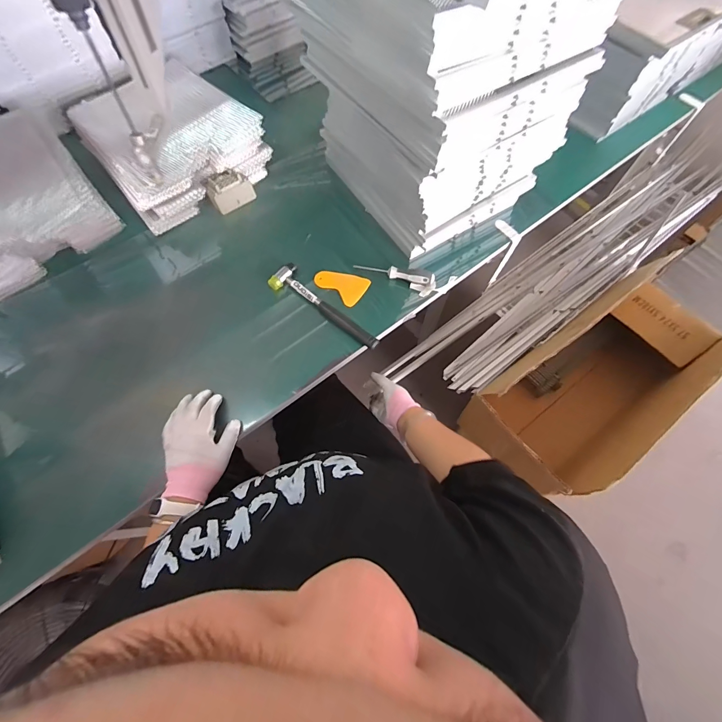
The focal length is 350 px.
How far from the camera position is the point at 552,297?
0.87 meters

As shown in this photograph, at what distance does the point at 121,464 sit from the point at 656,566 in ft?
5.70

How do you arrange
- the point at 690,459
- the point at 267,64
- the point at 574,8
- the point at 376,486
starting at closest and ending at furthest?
the point at 376,486 < the point at 574,8 < the point at 267,64 < the point at 690,459

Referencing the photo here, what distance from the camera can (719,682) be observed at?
3.306 ft

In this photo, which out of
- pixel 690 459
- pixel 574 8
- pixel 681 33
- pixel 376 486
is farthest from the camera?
pixel 690 459

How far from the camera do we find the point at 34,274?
698 millimetres

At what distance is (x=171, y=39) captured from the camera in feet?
2.79

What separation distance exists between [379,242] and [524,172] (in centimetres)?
41.6

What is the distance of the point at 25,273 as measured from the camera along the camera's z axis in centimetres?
69.1

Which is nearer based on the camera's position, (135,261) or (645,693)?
(135,261)

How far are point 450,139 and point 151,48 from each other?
333 millimetres

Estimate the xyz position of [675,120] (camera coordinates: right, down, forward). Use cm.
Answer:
(78.2, -59.9, 86.5)

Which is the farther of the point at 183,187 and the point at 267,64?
the point at 267,64

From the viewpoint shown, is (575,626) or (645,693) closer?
(575,626)

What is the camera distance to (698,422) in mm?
1350

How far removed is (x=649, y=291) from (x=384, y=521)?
96.2 cm

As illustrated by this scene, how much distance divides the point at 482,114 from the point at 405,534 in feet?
1.62

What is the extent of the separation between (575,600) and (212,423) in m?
0.49

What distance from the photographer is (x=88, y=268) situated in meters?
0.74

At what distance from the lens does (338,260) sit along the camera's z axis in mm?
1083

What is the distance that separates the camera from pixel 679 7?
697mm

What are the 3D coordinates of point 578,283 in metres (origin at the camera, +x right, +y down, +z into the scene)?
(0.548, -0.194, 0.877)

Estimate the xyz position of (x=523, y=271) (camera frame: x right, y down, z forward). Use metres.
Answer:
(0.421, -0.232, 0.899)
